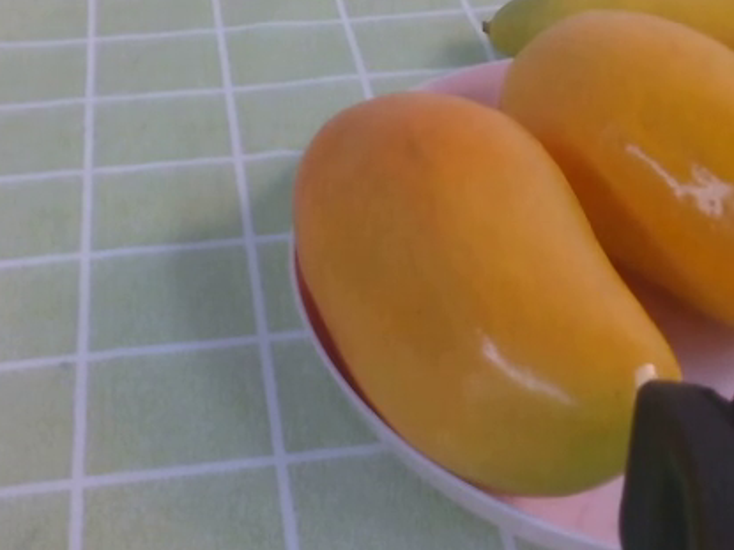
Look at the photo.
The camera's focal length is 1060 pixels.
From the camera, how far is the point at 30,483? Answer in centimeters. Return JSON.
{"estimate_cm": 25.1}
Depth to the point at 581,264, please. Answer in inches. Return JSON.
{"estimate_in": 8.6}
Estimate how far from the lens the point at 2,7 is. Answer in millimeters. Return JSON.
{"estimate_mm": 405}
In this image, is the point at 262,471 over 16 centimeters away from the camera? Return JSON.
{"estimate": true}
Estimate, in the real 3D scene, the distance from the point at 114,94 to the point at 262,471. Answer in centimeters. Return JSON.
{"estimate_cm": 16.7}
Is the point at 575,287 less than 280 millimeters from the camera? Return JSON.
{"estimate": true}
